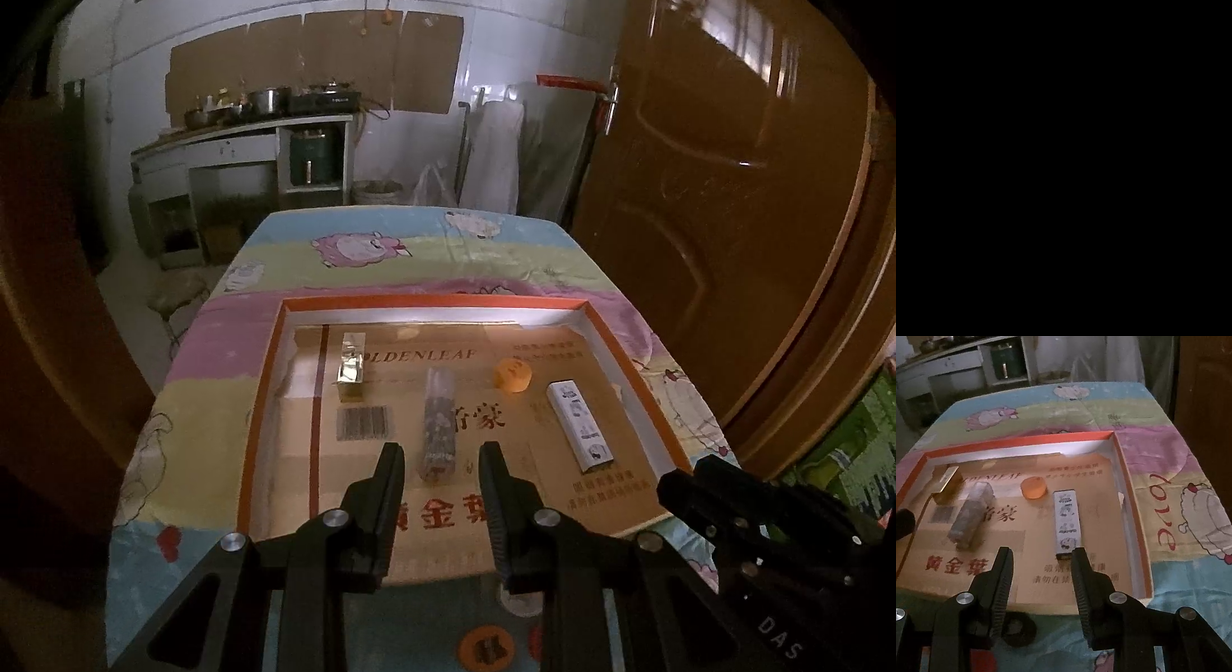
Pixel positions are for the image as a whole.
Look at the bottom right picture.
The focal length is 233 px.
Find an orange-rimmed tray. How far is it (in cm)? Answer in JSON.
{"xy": [1018, 445], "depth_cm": 32.9}
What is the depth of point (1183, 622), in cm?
6.0
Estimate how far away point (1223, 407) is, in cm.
52.0
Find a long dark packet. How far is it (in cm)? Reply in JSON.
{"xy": [971, 520], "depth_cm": 24.3}
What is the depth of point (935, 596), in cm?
17.3
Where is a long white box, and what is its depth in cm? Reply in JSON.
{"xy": [1067, 524], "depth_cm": 22.7}
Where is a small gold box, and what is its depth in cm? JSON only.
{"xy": [948, 484], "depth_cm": 29.9}
